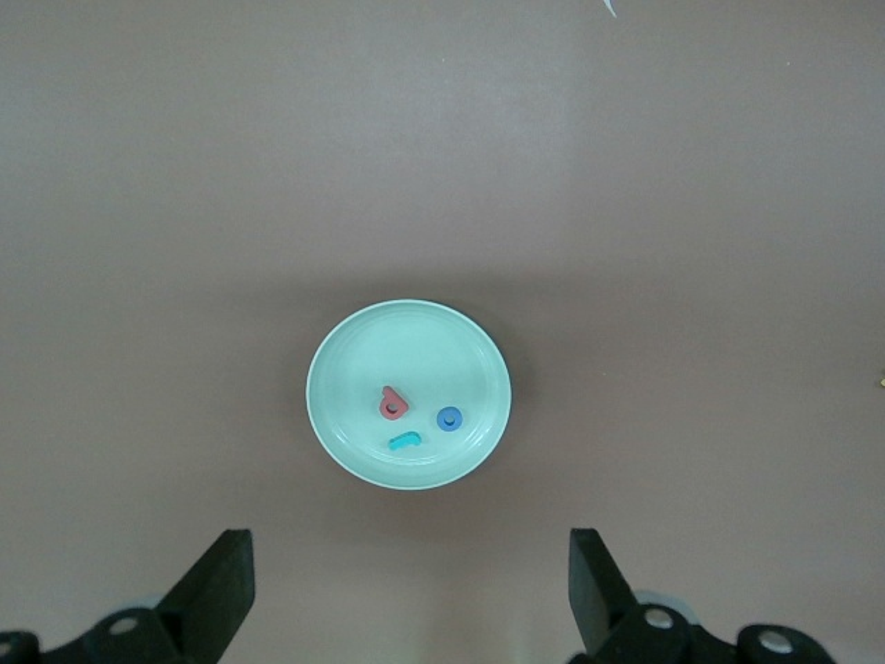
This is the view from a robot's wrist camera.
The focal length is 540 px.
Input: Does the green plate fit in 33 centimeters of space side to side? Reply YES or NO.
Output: YES
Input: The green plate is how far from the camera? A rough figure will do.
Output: 53 centimeters
